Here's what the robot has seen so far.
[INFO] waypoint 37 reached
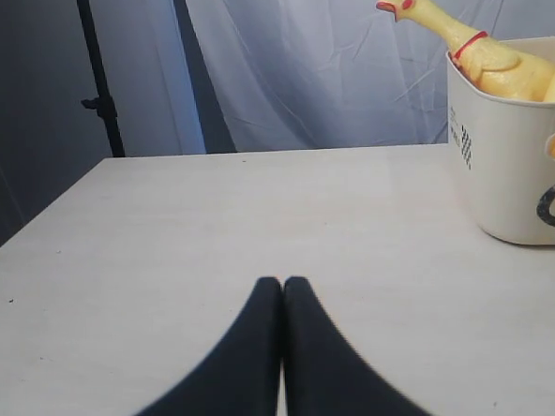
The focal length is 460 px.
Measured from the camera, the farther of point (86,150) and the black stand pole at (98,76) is point (86,150).
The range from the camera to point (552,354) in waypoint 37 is 0.335 m.
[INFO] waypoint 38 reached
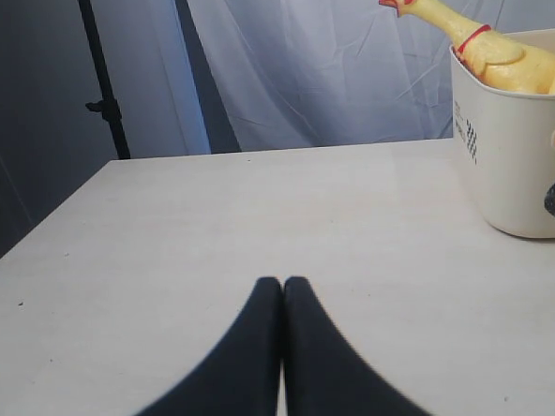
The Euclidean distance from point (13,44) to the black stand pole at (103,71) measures 0.277 m.
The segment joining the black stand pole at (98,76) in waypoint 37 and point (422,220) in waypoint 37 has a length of 0.625 m.
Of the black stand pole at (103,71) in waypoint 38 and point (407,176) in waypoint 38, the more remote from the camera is the black stand pole at (103,71) in waypoint 38.
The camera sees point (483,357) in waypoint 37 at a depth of 0.340 m.
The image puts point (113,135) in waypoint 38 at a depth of 0.874 m.
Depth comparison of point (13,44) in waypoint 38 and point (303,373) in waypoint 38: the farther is point (13,44) in waypoint 38.
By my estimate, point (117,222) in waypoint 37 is 0.570 m from the camera.
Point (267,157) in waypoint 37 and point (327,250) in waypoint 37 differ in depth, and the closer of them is point (327,250) in waypoint 37.
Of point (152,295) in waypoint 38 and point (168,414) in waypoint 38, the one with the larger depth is point (152,295) in waypoint 38.
